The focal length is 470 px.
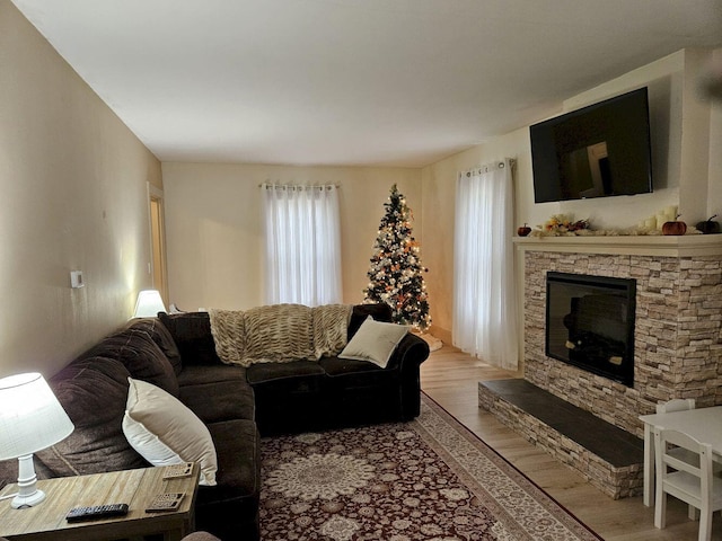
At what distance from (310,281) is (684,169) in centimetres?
480

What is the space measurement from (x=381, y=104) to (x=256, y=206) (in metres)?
3.37

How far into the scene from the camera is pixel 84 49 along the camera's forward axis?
2.54 metres

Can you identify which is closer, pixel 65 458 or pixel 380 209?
pixel 65 458

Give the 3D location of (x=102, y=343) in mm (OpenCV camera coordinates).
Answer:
(-1627, 457, 2938)

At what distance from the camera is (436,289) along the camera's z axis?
22.9ft

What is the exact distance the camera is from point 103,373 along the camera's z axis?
2.30m

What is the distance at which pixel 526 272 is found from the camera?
420 centimetres

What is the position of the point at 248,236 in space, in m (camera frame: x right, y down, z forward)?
(-1.58, -0.49, 6.60)

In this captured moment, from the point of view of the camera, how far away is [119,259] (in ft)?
12.1

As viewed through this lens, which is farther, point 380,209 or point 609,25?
point 380,209

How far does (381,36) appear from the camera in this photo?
2.45m

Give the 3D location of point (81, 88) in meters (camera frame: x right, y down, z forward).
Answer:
(-1.77, -1.15, 2.96)

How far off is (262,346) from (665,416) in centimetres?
290

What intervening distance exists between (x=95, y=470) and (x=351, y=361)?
2.21 meters

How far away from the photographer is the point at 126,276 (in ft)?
13.0

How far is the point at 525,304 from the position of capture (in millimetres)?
4238

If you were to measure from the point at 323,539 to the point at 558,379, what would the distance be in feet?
7.60

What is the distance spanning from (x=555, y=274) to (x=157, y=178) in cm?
478

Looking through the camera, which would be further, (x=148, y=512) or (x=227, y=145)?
(x=227, y=145)

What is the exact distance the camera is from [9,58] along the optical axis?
2.00 m

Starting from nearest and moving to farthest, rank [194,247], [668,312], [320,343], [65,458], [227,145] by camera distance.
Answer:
1. [65,458]
2. [668,312]
3. [320,343]
4. [227,145]
5. [194,247]

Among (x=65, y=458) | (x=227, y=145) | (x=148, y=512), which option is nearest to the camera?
(x=148, y=512)
